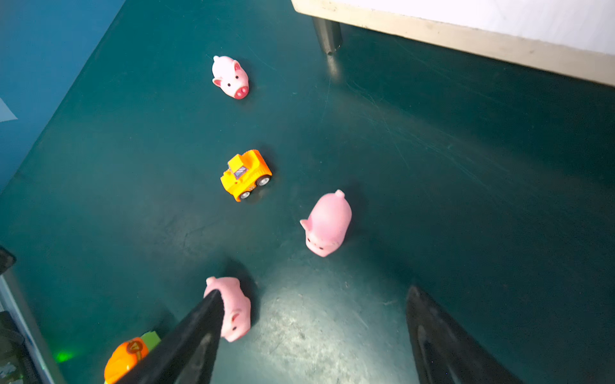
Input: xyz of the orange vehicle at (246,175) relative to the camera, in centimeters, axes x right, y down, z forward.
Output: [-5.6, 0.0, 19.4]
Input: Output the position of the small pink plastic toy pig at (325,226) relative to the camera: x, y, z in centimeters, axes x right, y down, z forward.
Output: [1.2, 3.5, 16.2]
